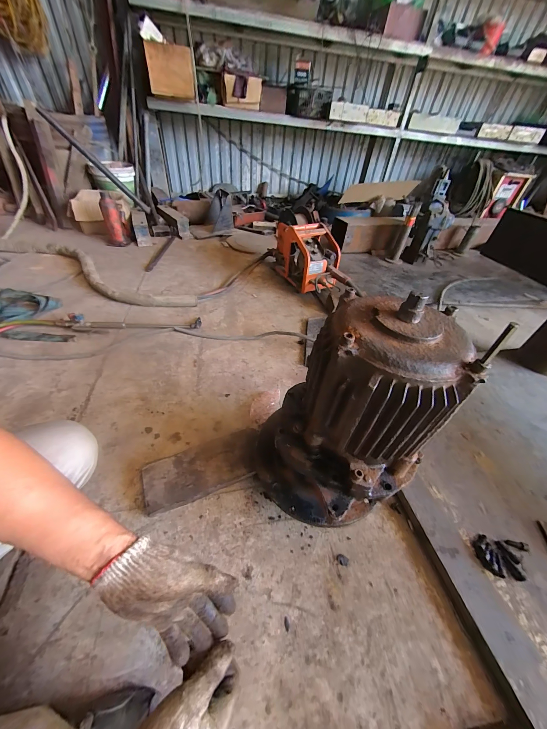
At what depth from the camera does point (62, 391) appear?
78.1 cm

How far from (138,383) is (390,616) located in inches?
33.60

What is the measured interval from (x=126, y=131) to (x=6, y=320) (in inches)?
76.90

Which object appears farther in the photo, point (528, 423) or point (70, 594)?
point (528, 423)

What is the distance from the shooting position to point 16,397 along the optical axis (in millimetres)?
753

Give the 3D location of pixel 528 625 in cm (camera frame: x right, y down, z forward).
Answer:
(47.1, 48.2, 47.1)

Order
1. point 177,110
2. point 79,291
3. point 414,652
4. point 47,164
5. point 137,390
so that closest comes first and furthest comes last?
point 414,652
point 137,390
point 79,291
point 47,164
point 177,110

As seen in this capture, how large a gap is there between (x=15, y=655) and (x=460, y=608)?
2.566 feet

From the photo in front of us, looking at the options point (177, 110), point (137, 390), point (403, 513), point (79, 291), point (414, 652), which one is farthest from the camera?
point (177, 110)

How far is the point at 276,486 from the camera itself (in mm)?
543

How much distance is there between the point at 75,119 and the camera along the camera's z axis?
1.668m

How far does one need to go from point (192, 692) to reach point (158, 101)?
2943 millimetres

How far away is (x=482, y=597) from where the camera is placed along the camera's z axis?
1.635ft

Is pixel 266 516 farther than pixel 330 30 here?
No

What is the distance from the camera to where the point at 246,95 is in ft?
5.900

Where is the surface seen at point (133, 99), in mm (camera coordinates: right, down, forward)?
(-1015, -1923, 1847)

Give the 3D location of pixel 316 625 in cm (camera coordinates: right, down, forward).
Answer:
(7.8, 47.8, 46.6)

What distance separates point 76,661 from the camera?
1.339ft

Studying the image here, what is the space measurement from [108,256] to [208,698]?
181.3 centimetres

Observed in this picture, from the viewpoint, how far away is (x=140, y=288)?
1.251 meters

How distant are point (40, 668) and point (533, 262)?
1.924m

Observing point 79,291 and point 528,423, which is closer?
point 528,423

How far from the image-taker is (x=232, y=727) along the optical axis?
1.249 feet
